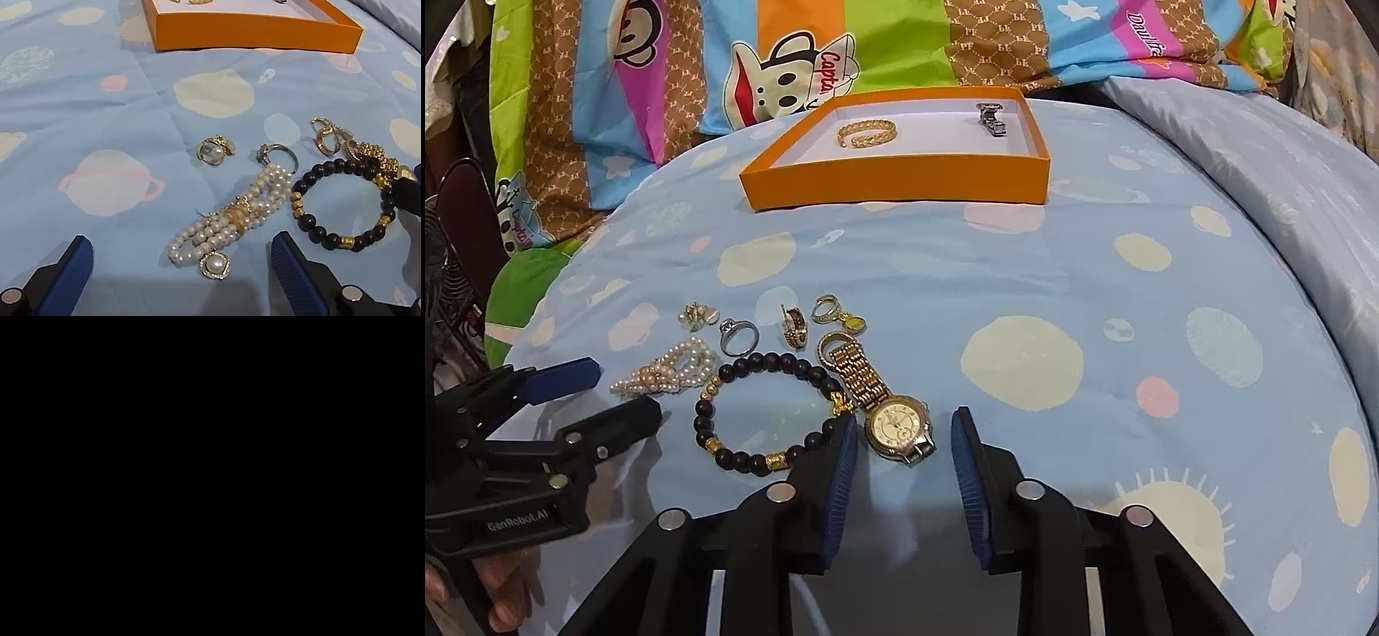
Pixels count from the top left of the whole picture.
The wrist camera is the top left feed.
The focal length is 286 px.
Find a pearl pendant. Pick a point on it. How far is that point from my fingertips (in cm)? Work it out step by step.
Where the fingertips would meet: pixel (179, 234), depth ~ 13.1 cm
Pearl pendant: pixel (215, 264), depth ~ 11.8 cm
Ahead = object depth - fingertip depth = 11.8 - 13.1 = -1.3 cm
Right of the fingertips ~ 1.6 cm
Down from the fingertips ~ 1.1 cm
Distance = sqrt(ahead**2 + right**2 + down**2) = sqrt((-1.3)**2 + 1.6**2 + 1.1**2) = 2.3 cm
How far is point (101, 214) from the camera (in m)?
0.130
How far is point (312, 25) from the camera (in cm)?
21.3
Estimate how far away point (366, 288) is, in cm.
10.8
